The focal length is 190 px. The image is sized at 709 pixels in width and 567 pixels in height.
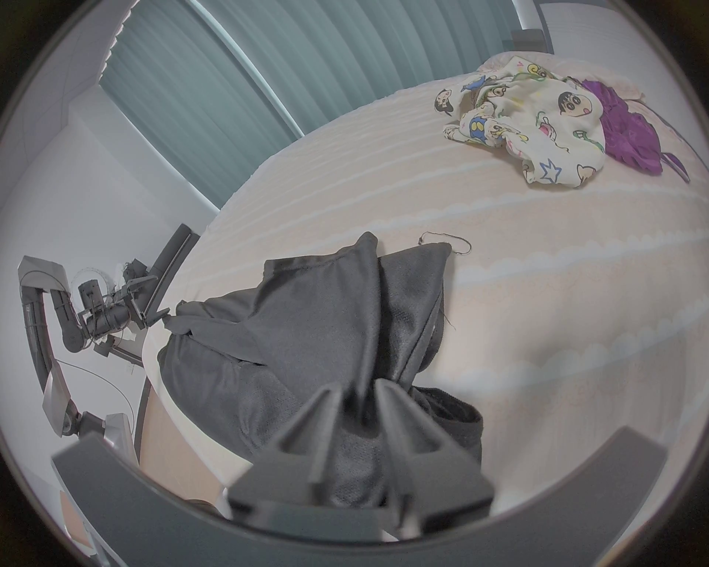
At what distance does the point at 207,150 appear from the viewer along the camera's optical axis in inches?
55.61

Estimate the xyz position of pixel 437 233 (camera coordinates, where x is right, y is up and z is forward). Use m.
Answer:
(0.077, 0.046, 0.165)

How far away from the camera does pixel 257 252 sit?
0.333 metres

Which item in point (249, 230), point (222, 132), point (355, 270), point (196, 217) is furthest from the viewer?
point (196, 217)

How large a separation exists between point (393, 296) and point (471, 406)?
9.4 centimetres

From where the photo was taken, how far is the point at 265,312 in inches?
8.45

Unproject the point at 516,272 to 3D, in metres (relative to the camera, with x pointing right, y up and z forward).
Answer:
(0.119, 0.008, 0.115)

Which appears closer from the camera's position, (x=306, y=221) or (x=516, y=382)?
(x=516, y=382)

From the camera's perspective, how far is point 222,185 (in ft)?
5.987

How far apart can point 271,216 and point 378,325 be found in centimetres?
38.1

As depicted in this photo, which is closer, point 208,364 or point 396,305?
point 396,305

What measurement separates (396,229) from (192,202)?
266.7 cm

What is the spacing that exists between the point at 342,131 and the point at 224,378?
803mm

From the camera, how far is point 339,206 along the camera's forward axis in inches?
10.71

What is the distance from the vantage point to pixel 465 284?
0.131 m

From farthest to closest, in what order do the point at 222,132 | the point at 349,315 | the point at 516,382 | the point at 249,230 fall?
the point at 222,132
the point at 249,230
the point at 349,315
the point at 516,382

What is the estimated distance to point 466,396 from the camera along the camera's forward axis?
0.311ft

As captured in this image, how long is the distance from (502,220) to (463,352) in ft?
0.397

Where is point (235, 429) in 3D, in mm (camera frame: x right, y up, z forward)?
(-129, -160, 156)

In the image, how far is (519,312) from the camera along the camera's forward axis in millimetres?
102

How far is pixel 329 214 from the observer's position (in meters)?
0.273

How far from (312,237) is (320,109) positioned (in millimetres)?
1517

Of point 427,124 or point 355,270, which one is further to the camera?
point 427,124
